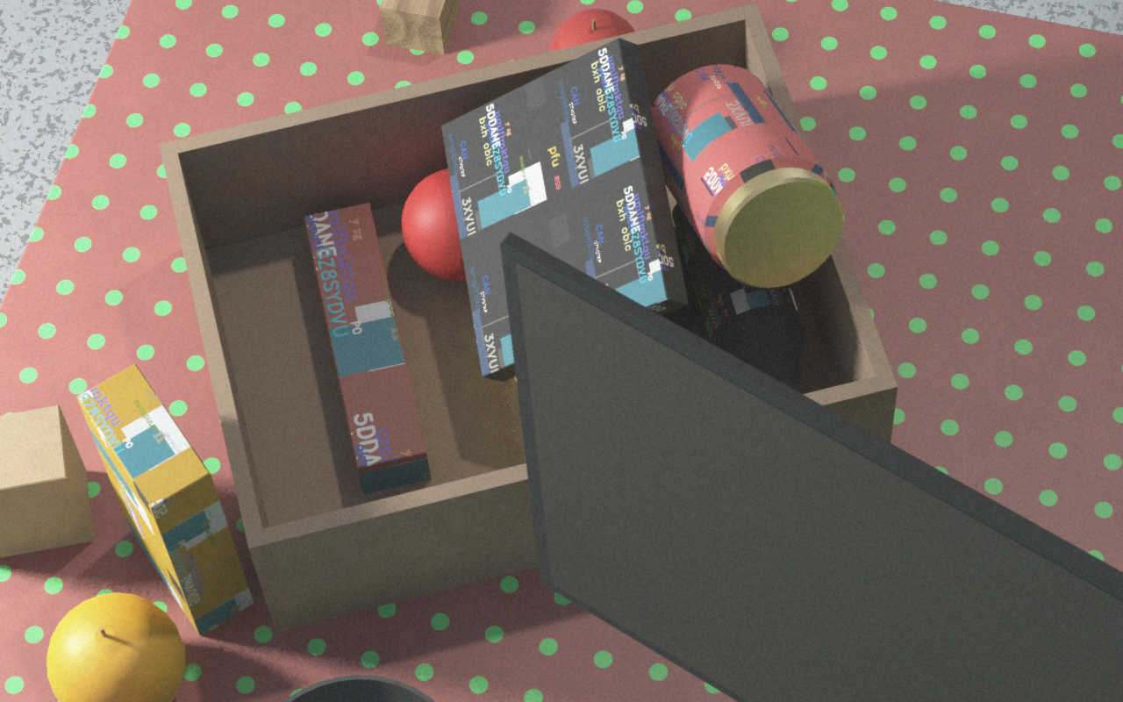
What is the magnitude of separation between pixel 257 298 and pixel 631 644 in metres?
0.356

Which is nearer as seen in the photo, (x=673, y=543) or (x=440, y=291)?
(x=673, y=543)

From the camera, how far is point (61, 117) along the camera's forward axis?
2.889m

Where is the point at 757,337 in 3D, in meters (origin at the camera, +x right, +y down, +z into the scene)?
(0.124, -0.009, 1.732)

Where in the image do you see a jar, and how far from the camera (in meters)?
(745, 177), 1.641 meters

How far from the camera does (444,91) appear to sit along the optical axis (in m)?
1.782

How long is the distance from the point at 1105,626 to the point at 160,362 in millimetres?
804

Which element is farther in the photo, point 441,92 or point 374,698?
point 441,92

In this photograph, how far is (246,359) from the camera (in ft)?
5.978

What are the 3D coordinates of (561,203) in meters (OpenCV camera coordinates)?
(0.000, -0.092, 1.712)

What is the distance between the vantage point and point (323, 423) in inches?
70.67

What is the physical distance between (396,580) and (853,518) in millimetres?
491

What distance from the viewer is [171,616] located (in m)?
1.734

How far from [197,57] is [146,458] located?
0.453m

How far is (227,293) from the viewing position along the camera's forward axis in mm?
1848

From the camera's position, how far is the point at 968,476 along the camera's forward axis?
1.758 metres

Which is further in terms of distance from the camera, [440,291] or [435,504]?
[440,291]

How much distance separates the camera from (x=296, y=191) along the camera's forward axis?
1.835 m
